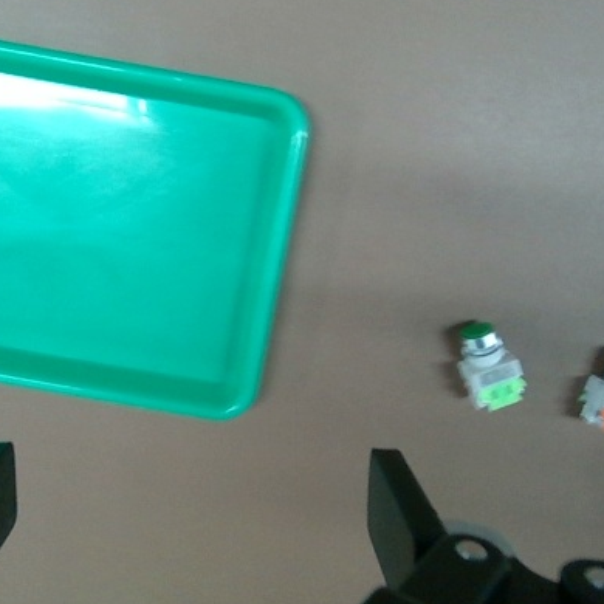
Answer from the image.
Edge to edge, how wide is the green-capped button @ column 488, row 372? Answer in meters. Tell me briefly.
roughly 0.043 m
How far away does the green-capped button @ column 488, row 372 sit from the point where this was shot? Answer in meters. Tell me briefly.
Around 0.458 m.
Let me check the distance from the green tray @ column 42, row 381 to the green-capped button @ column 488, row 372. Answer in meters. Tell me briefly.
0.344 m
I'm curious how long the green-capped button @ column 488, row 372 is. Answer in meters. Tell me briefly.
close to 0.069 m
